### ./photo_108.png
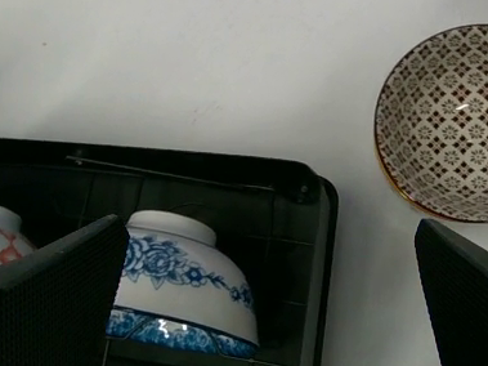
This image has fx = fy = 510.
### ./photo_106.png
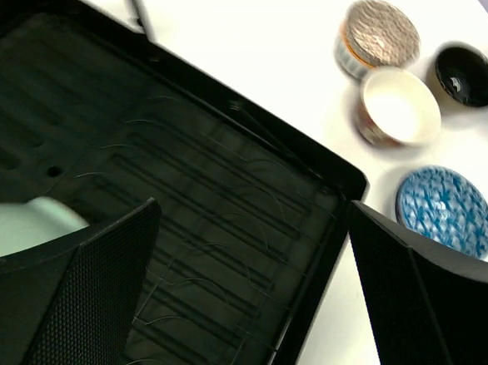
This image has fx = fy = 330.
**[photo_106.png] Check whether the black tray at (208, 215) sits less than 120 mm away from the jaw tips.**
No.

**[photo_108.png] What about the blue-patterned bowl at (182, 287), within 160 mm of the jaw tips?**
Yes.

